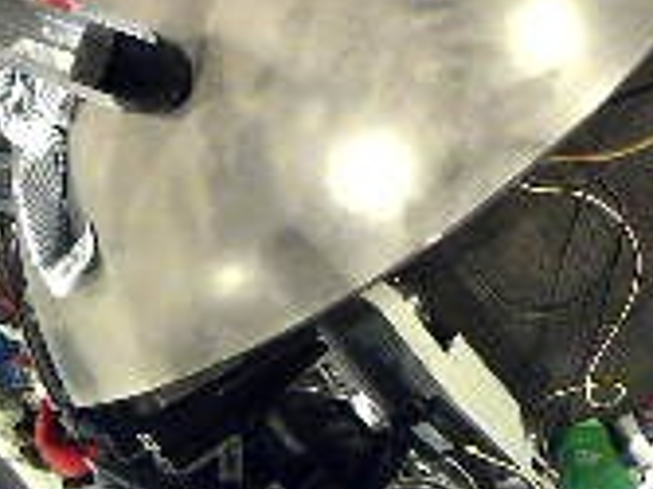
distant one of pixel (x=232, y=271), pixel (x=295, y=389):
pixel (x=295, y=389)
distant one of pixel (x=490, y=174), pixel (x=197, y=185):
pixel (x=197, y=185)
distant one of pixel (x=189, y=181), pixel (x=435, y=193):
pixel (x=189, y=181)
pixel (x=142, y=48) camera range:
0.125m
